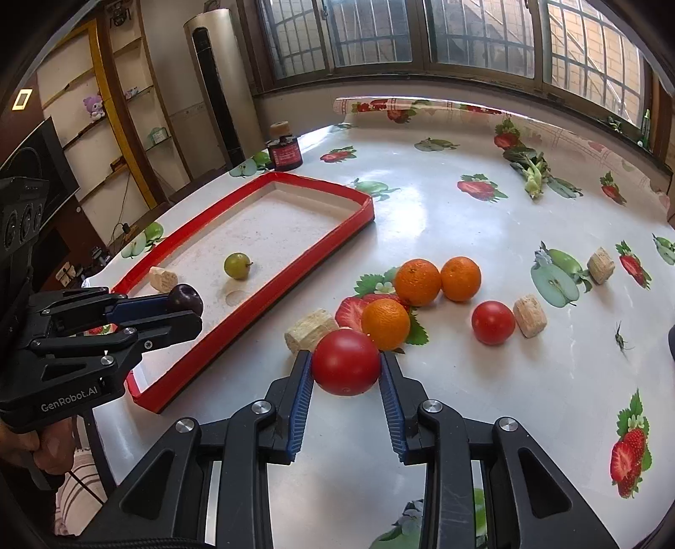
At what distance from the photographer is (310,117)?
1518 mm

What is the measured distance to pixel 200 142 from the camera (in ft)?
5.435

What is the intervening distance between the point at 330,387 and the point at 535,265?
23.1 cm

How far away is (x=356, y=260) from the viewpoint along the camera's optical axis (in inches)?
9.62

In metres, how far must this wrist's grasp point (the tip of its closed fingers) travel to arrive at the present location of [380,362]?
0.024

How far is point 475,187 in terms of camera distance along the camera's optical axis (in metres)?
0.311

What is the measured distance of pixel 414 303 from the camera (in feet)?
0.619

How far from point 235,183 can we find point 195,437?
465 mm

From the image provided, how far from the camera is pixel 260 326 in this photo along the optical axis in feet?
0.686

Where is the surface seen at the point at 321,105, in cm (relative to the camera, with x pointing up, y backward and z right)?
(123.1, -140.2, -15.0)

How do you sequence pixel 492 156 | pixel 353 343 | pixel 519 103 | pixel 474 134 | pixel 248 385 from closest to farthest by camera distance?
pixel 353 343 → pixel 248 385 → pixel 492 156 → pixel 474 134 → pixel 519 103

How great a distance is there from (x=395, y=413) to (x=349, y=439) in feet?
0.260

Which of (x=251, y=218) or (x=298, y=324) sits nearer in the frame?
(x=298, y=324)

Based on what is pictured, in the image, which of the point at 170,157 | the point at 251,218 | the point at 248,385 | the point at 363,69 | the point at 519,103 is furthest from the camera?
the point at 170,157

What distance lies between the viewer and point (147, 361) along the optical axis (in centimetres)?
19.6

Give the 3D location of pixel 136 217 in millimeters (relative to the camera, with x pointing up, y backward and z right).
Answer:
(593, -1534, -1676)

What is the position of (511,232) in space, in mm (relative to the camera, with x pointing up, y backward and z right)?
(64, -241, 187)

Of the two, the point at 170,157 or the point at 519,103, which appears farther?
the point at 170,157

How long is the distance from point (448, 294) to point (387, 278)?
57 mm

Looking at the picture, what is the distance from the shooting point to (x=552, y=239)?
8.93 inches

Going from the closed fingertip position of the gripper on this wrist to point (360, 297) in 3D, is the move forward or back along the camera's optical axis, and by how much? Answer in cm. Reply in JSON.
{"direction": "forward", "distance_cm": 8.5}

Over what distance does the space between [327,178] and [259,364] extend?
0.305 meters

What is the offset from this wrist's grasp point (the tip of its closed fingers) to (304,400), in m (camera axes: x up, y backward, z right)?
(-0.005, 0.037, -0.016)

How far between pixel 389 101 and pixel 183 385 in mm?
606

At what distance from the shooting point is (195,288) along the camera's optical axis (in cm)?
25.1

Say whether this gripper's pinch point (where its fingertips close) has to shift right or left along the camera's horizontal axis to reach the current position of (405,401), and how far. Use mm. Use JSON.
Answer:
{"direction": "right", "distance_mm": 20}

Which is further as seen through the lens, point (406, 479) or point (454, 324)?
point (454, 324)
